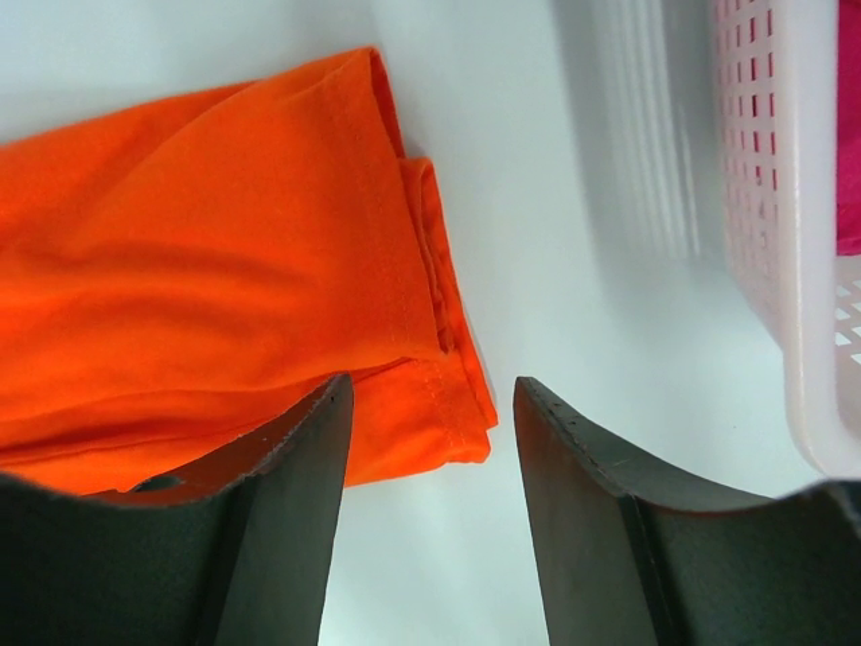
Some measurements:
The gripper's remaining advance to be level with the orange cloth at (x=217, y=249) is 7.5 centimeters.
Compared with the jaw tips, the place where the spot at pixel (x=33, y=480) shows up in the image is lower.
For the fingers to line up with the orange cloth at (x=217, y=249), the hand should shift 8.7 centimeters to the left.
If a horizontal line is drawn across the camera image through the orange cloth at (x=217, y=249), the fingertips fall below it.
